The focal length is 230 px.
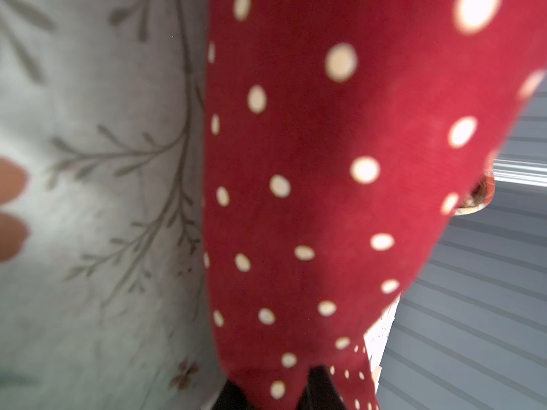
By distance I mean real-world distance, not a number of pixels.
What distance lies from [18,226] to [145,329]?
37mm

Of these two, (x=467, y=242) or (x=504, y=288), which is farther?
(x=467, y=242)

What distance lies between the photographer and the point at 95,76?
1.81 inches

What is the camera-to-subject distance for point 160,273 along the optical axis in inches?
2.52

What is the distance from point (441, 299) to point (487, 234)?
0.192 meters

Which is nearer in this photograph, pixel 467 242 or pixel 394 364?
pixel 394 364

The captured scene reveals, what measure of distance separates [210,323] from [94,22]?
3.16 inches

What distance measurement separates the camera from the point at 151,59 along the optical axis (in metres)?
0.052

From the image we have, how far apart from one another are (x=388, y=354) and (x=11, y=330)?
602 mm

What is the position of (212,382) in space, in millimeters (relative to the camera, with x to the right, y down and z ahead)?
(-23, 62, 88)

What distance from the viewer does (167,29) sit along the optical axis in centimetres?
5.2

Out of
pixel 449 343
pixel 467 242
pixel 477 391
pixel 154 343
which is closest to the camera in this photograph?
pixel 154 343

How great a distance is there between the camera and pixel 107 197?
5.2 centimetres

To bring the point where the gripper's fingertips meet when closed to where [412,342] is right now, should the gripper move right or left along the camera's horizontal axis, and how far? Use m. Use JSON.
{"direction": "right", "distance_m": 0.294}

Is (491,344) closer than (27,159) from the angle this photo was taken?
No

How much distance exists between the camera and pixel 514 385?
0.395 m

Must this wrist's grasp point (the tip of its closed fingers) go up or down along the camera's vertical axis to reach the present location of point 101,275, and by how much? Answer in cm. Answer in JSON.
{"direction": "up", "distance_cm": 3.4}

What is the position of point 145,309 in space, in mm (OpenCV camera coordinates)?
(-34, 26, 63)

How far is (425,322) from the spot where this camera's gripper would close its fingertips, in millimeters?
551

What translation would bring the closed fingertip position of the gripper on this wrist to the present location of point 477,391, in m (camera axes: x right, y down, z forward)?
(0.369, 0.269, 0.313)

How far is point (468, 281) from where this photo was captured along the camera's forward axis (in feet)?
1.645

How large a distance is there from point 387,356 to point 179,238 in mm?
581

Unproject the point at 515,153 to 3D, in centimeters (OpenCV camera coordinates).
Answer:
(59.8, -11.9, 54.1)

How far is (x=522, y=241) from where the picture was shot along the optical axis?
497mm

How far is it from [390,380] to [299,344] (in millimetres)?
550

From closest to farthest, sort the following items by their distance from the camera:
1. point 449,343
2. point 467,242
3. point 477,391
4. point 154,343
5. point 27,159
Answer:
1. point 27,159
2. point 154,343
3. point 477,391
4. point 449,343
5. point 467,242

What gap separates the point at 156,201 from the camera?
0.059 m
